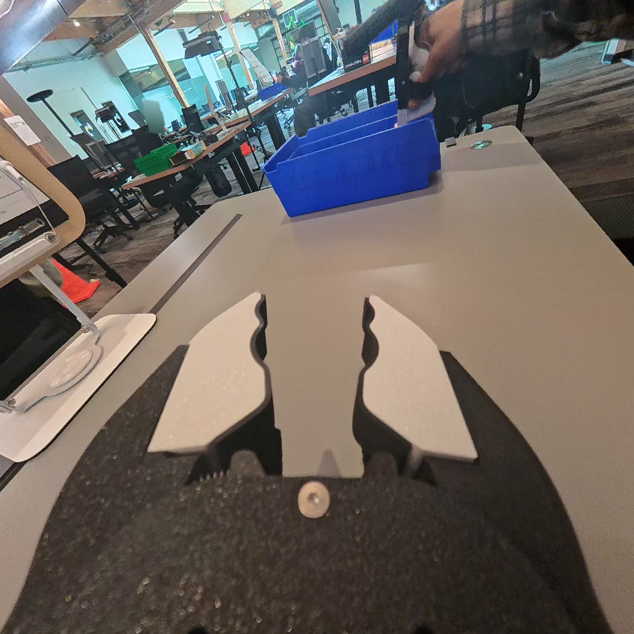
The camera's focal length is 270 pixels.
Euclidean the point at (x=3, y=572)–the orange cone at (x=73, y=284) (cm) ... 334
more remote of the bench at (x=446, y=274) and the orange cone at (x=73, y=284) ... orange cone
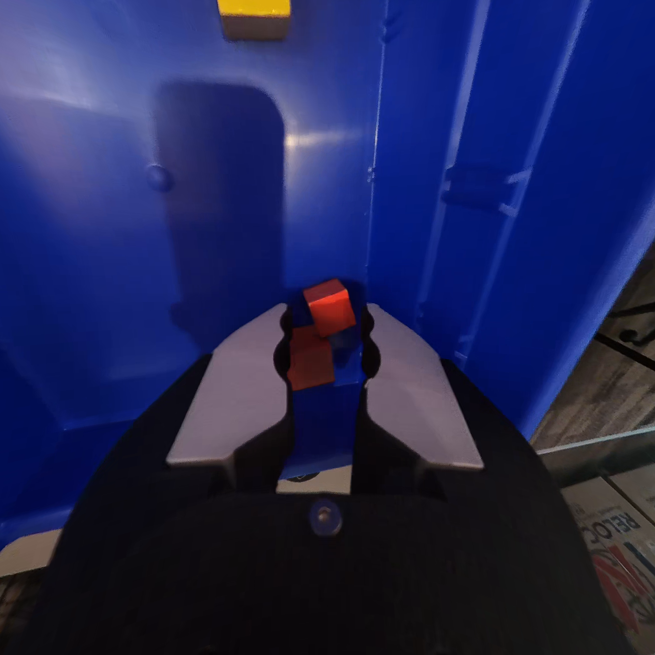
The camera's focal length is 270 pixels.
Euclidean the point at (x=14, y=256)–the cardboard box at (x=623, y=553) (cm) ... 293
more remote of the cardboard box at (x=623, y=553) and the point at (x=33, y=450) ... cardboard box at (x=623, y=553)
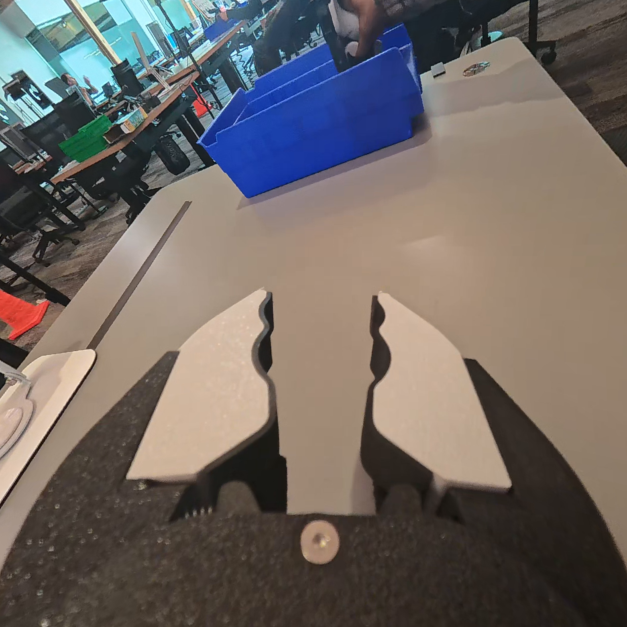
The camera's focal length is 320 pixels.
Euclidean the grey table at (x=480, y=226)–the small round sticker at (x=476, y=70) (cm) ... 35
more remote of the small round sticker at (x=476, y=70) and the grey table at (x=480, y=226) ... small round sticker
